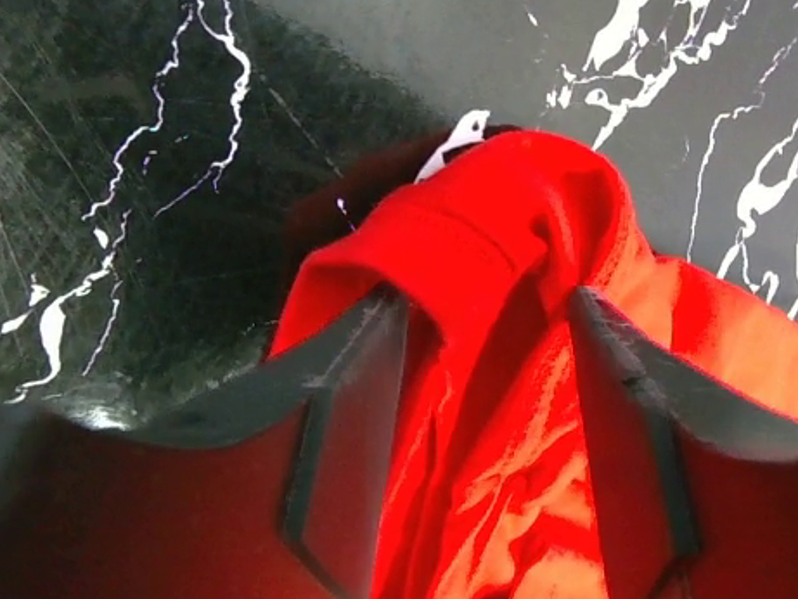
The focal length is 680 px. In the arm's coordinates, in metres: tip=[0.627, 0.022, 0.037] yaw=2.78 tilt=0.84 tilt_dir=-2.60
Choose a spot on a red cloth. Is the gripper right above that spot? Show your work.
Red cloth: at (487, 539)
Spot straight below the gripper: (487, 303)
Error right in the image ≈ 0.005 m
Error up in the image ≈ -0.069 m
Image right, in the arm's axes = (cos(yaw), sin(yaw)) = (cos(2.78), sin(2.78)) = (-0.935, 0.354)
Image up, in the arm's axes = (-sin(yaw), cos(yaw)) = (-0.354, -0.935)
Move = error right × image right + error up × image up = 0.005 × (-0.935, 0.354) + (-0.069) × (-0.354, -0.935) = (0.020, 0.066) m
New position = tip + move = (0.627, 0.022) + (0.020, 0.066) = (0.647, 0.088) m
Length of the move = √(0.020² + 0.066²) = 0.069 m
Lined up (within 0.02 m)? 0.069 ≥ 0.02, so no
